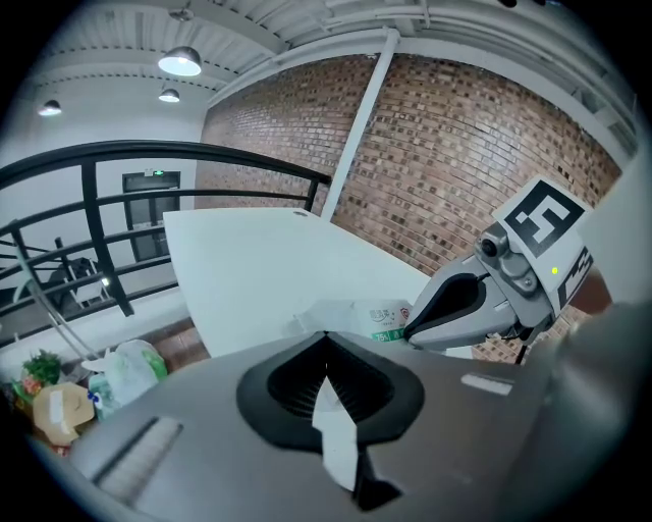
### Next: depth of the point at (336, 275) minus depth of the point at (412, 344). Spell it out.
Twenty-two centimetres

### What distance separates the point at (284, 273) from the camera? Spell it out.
Twenty-nine centimetres

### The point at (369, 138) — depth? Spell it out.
One hundred seven centimetres

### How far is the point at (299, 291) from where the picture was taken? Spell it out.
Twenty-six centimetres

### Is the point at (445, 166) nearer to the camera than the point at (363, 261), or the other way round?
The point at (363, 261)

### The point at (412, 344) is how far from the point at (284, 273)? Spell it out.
Twenty-four centimetres

